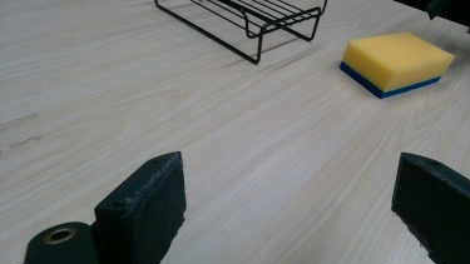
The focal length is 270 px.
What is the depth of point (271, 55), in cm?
32.2
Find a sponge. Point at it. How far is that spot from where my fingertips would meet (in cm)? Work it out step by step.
Where the fingertips would meet: at (289, 168), depth ≈ 11.4 cm
Sponge: at (394, 61), depth ≈ 27.6 cm
Ahead = object depth - fingertip depth = 27.6 - 11.4 = 16.2 cm
Right of the fingertips ≈ 12.1 cm
Down from the fingertips ≈ -9.8 cm
Distance = √(ahead² + right² + down²) = √(16.2² + 12.1² + (-9.8)²) = 22.5 cm
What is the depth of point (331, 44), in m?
0.365
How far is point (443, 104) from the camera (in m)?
0.298
